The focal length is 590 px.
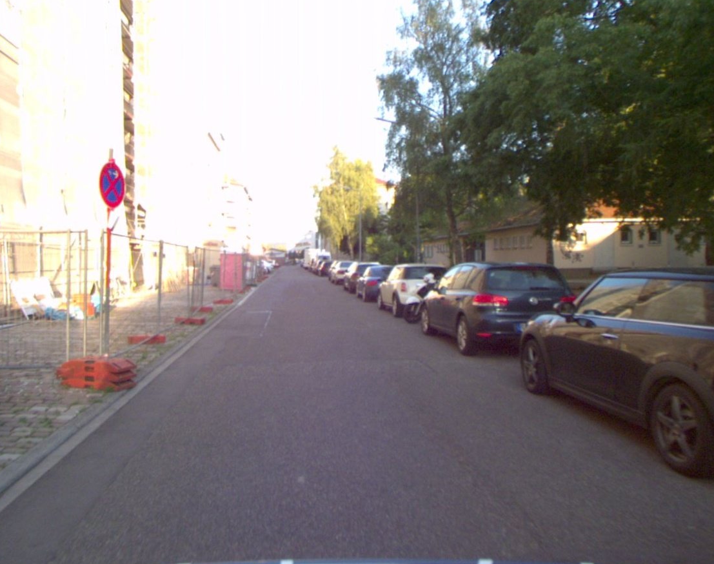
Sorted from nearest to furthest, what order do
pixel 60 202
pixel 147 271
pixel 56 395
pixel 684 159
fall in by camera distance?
pixel 56 395, pixel 684 159, pixel 60 202, pixel 147 271

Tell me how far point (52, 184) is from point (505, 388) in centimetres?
1519

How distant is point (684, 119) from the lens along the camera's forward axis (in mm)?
12939

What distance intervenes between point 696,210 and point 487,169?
452 centimetres

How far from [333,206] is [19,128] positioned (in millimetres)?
61451

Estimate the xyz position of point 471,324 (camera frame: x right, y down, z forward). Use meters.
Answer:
(1.61, 0.64, 8.96)

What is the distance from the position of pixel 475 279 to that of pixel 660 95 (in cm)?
730

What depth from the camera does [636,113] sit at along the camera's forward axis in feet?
44.9

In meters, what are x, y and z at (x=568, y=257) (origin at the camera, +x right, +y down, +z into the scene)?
(11.64, -1.39, 34.95)

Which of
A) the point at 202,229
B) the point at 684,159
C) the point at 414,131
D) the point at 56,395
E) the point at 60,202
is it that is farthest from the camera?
the point at 202,229

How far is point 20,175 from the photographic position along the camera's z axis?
15.2 m

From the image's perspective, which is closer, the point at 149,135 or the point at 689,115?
the point at 689,115

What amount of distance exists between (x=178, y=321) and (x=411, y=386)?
8571mm

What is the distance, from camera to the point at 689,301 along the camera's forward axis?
452cm

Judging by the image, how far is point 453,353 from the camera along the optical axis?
34.1ft

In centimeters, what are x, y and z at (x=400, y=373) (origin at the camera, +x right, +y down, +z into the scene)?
(55, 129, 848)

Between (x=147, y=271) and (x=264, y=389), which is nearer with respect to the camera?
(x=264, y=389)

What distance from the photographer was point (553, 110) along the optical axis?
494 inches

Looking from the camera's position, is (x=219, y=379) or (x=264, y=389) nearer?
(x=264, y=389)

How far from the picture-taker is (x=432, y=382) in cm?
795

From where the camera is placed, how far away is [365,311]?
59.8ft

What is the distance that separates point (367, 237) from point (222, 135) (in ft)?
75.6

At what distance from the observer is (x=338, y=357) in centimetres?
986
